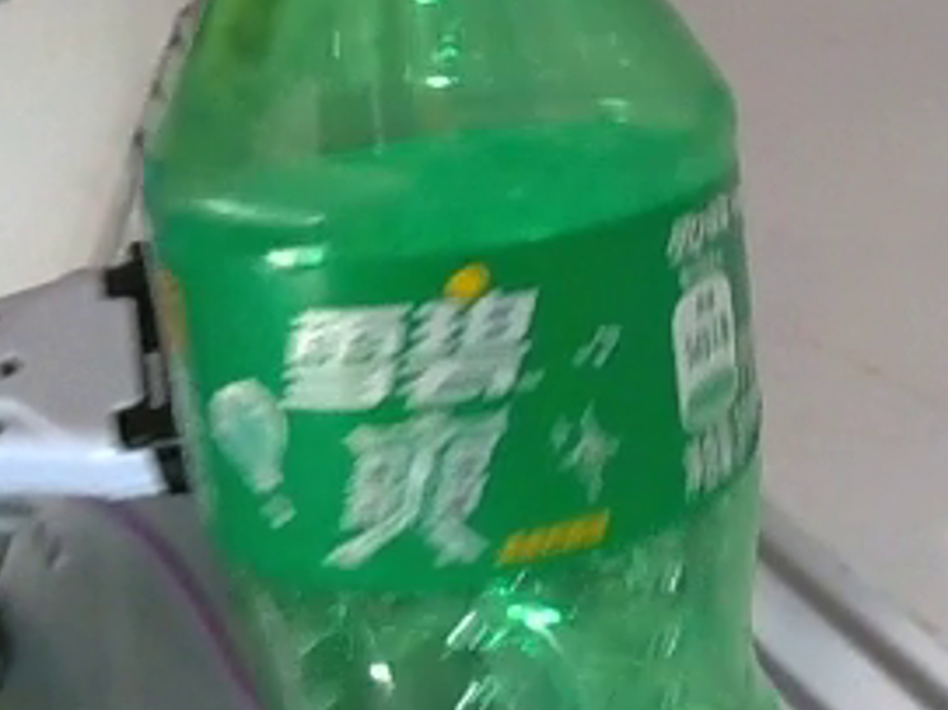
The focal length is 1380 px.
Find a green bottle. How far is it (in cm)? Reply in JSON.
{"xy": [446, 162], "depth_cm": 11.3}
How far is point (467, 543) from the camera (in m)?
0.12
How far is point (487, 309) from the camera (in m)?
0.11
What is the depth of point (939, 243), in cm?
40.3
